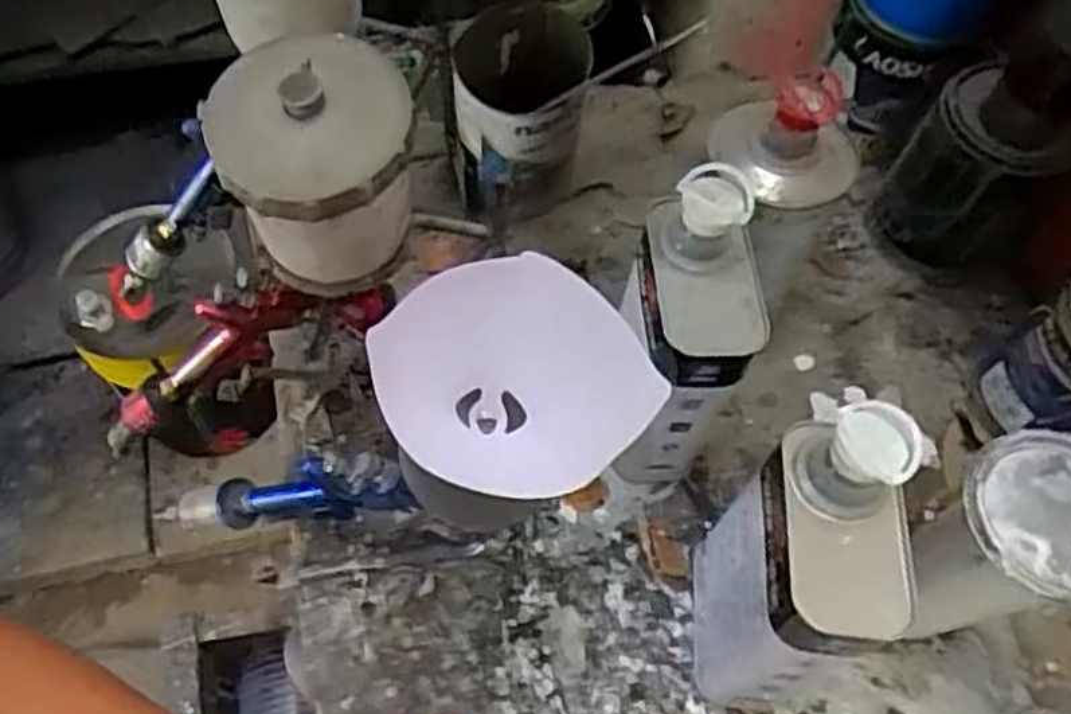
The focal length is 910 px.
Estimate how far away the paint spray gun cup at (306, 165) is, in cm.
48.1
